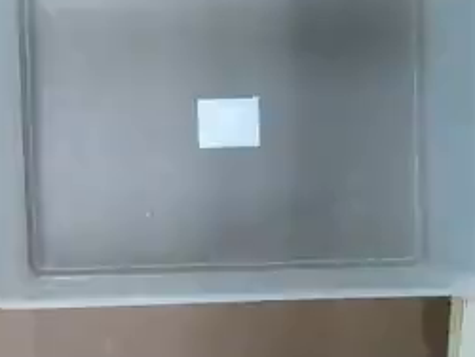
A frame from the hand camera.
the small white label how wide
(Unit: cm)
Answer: 4.6 centimetres
